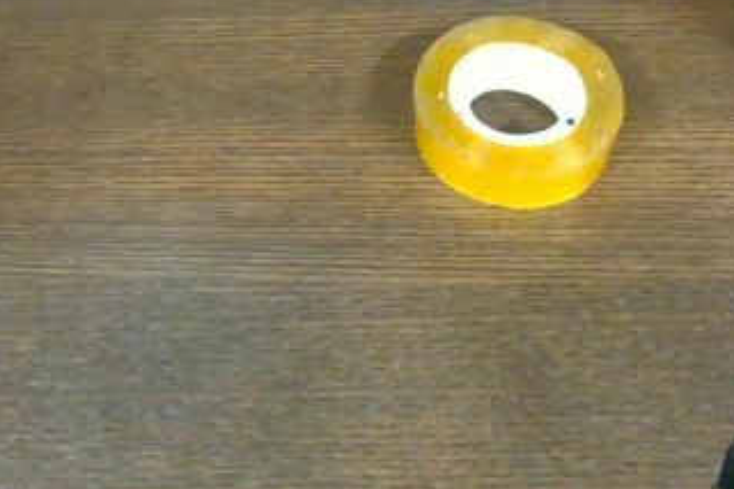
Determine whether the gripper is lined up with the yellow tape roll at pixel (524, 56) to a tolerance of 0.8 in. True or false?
False
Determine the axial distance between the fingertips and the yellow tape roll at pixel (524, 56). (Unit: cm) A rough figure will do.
The yellow tape roll at pixel (524, 56) is 14 cm ahead.
